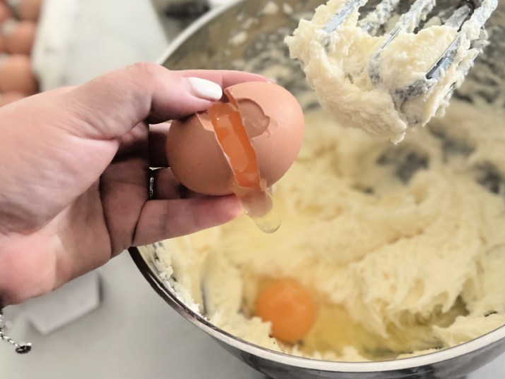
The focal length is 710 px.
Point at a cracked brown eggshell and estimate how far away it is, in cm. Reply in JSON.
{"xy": [260, 126], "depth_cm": 27.4}
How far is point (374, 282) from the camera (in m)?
0.354
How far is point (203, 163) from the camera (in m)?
0.274
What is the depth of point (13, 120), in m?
0.264
